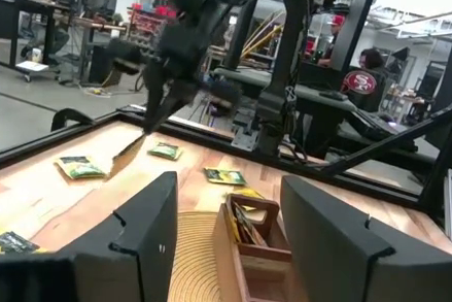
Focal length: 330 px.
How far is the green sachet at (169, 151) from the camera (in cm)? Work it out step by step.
Real size: about 5.5 cm
Opposite edges: (153, 147), (180, 154)
Size in pixels = sqrt((180 - 153)^2 + (154 - 147)^2) = 28 px
Distance from the camera = focal length * real size / size in pixels = 330 * 5.5 / 28 = 64.8 cm
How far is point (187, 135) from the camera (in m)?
0.748
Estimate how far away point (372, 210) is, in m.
0.628
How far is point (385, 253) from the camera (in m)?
0.060
